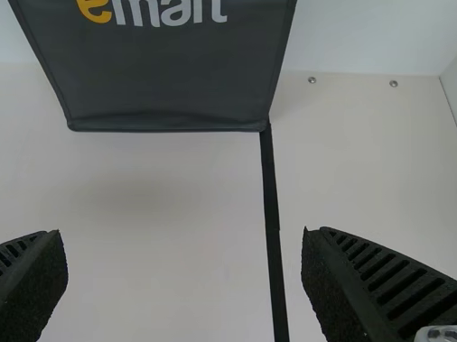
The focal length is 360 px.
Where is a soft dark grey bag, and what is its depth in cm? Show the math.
Position in the image: (131, 65)
Edge pixels: (41, 65), (280, 65)
Apparent size = 280 − 41 = 239 px
Actual size ≈ 28.9 cm
Depth = focal length × actual size / apparent size = 360 × 28.9 / 239 = 43.5 cm
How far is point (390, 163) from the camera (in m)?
0.53
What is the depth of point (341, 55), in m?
0.57
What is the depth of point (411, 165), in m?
0.53
